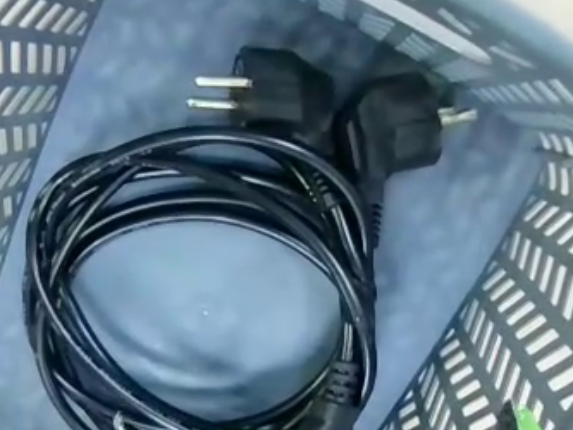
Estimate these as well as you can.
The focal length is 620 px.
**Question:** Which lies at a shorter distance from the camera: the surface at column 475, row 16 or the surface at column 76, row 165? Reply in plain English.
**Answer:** Closer: the surface at column 475, row 16

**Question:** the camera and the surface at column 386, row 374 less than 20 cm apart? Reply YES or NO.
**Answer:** NO.

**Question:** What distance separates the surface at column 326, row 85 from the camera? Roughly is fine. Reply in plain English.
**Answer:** Somewhere near 24 cm.

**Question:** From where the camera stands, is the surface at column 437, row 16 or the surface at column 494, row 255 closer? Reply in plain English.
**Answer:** The surface at column 437, row 16, I think.

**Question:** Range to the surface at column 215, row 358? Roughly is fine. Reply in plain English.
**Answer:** That's 29 cm.

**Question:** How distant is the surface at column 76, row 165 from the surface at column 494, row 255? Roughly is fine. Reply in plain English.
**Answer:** Approximately 18 cm.

